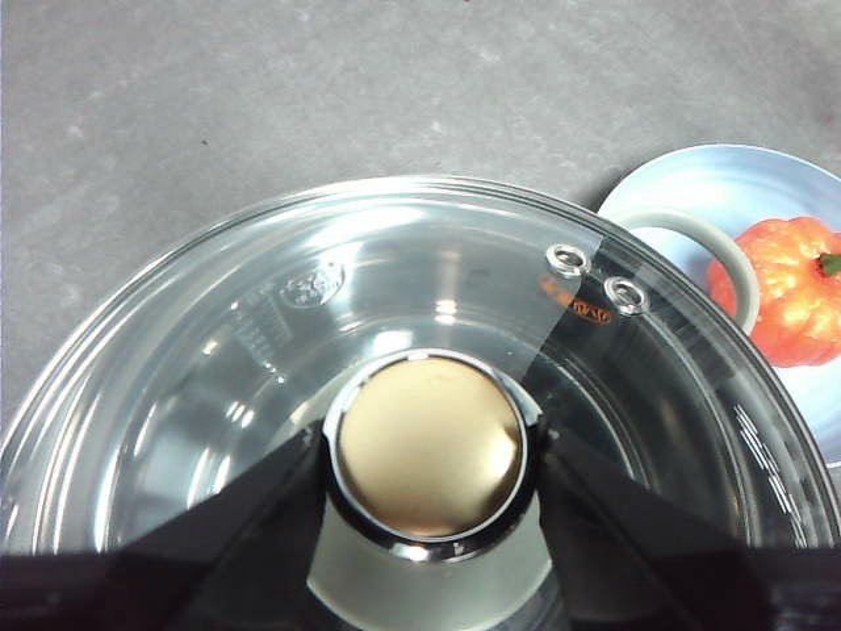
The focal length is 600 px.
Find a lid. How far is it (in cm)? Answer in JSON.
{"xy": [302, 303], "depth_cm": 21.0}
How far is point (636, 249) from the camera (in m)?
0.202
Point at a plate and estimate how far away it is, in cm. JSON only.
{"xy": [737, 184], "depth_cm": 39.0}
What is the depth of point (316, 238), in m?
0.206
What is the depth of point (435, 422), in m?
0.117
